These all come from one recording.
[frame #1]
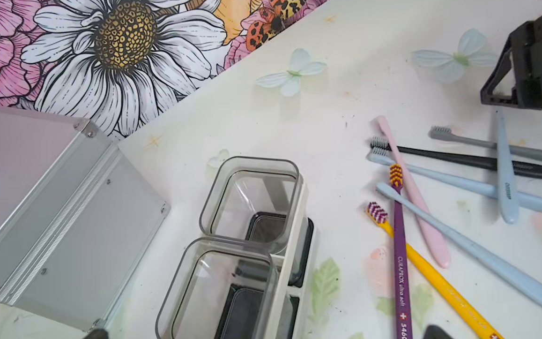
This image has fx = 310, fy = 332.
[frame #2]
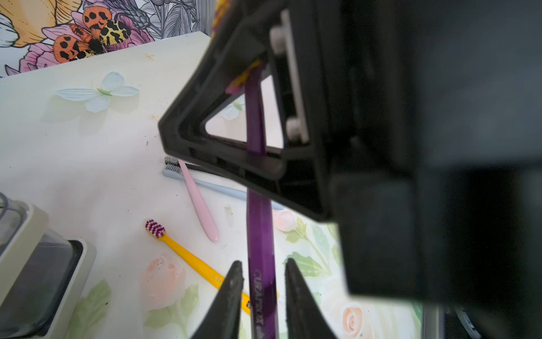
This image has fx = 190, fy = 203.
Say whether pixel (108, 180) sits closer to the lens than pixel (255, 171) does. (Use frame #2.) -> No
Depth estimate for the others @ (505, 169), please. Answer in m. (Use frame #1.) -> About 0.33 m
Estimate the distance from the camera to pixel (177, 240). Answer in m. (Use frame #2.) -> About 0.23 m
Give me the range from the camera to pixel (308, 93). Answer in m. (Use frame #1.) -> About 0.49 m
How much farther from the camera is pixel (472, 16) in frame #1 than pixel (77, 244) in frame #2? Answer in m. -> 0.30 m
